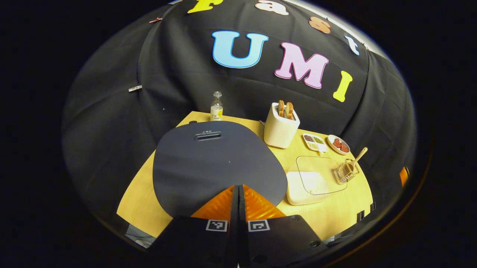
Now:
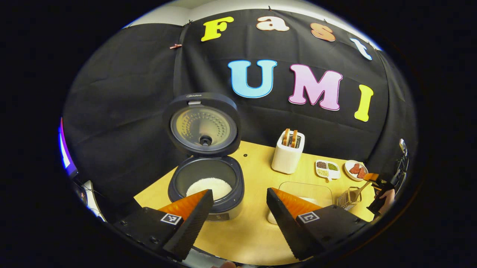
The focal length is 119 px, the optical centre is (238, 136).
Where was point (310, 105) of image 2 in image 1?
[295, 80]
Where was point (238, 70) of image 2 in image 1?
[223, 40]
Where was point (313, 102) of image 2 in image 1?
[298, 78]
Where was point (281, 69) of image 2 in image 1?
[271, 45]
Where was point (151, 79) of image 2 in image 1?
[119, 50]
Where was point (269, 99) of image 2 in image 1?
[253, 71]
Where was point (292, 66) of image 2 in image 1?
[283, 43]
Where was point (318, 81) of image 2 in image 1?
[306, 60]
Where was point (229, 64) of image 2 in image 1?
[214, 34]
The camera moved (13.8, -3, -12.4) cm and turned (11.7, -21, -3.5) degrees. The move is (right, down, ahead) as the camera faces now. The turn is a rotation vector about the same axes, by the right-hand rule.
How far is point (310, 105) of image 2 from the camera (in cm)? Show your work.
In image 1: (295, 80)
Lens distortion: too large to triangulate
Depth: about 64.0 cm
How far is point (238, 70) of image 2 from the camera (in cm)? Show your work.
In image 1: (223, 40)
Lens distortion: too large to triangulate
Depth: about 70.4 cm
